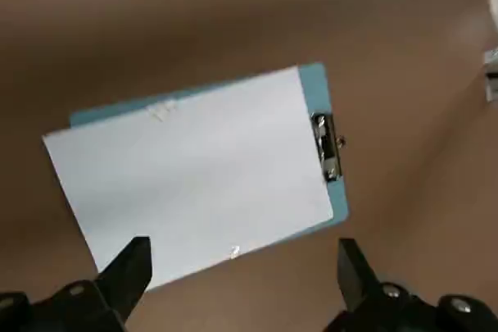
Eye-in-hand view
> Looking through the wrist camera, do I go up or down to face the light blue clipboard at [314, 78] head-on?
Up.
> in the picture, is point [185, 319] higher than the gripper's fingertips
No.
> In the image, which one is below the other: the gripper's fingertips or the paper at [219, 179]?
The gripper's fingertips.
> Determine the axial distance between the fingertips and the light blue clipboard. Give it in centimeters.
About 27.5 cm.
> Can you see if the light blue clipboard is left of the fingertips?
No.
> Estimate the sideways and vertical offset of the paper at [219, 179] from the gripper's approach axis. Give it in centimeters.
Left by 5.1 cm; down by 3.0 cm.
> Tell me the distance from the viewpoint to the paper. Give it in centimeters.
About 39.9 cm.
